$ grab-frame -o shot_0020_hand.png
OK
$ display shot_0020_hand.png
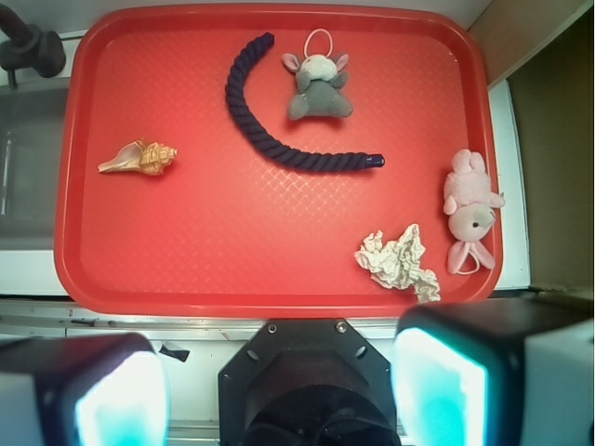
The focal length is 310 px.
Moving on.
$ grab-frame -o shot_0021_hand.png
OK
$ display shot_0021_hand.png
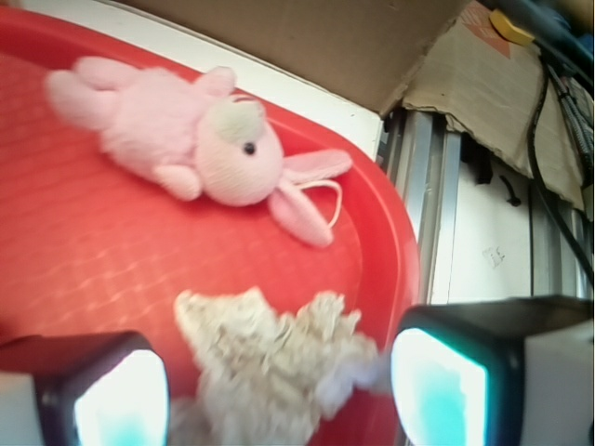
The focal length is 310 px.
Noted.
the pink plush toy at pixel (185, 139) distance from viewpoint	105 mm
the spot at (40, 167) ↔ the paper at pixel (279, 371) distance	118 mm
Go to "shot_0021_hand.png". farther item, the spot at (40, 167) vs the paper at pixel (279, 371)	the spot at (40, 167)
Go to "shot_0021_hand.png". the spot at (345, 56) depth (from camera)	159 mm
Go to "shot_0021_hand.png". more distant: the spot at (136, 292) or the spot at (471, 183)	the spot at (471, 183)
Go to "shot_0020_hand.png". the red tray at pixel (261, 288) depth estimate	278 mm
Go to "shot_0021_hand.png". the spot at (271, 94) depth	165 mm
